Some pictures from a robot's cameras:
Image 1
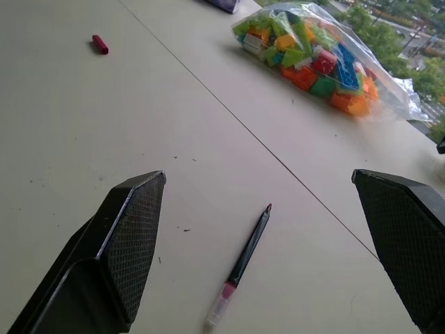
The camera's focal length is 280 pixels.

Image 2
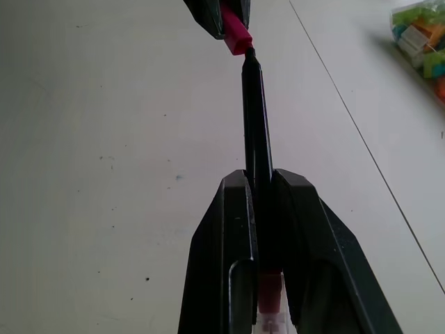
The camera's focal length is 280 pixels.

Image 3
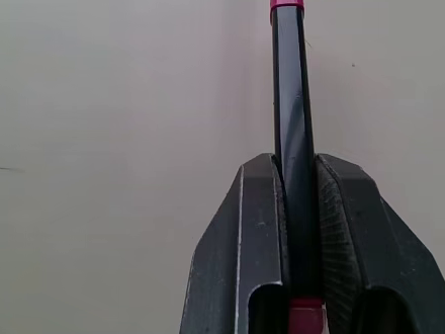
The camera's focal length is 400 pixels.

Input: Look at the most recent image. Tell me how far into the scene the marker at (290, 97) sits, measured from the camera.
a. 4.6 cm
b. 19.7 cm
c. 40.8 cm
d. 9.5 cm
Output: d
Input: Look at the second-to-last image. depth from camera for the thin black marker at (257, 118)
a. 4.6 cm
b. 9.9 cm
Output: b
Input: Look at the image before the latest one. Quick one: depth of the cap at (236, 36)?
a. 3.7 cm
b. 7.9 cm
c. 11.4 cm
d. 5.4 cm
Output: c
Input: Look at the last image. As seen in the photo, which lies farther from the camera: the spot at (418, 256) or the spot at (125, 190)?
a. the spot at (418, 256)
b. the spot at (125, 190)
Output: b
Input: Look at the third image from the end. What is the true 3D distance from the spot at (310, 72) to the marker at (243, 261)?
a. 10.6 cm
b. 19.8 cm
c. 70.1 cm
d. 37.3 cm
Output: d
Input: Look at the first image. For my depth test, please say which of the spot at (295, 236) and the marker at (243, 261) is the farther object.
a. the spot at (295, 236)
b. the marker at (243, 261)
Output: a
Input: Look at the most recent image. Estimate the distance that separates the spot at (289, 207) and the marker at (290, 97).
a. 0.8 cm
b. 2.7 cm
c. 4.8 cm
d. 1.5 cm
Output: b
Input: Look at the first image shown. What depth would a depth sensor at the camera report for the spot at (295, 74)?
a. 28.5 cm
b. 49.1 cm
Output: b
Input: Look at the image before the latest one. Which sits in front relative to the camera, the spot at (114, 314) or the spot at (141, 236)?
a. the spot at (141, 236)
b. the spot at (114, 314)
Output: b
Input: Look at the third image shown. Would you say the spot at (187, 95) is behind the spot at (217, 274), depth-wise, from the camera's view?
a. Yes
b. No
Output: a
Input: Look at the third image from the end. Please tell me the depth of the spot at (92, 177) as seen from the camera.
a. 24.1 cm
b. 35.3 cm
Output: a
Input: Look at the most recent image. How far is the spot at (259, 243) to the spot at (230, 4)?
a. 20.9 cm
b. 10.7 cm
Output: b
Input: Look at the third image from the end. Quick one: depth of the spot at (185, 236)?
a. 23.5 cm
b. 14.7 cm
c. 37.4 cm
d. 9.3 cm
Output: a
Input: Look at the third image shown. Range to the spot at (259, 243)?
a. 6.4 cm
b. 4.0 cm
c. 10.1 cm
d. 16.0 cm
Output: a
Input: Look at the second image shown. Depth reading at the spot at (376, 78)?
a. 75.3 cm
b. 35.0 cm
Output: b
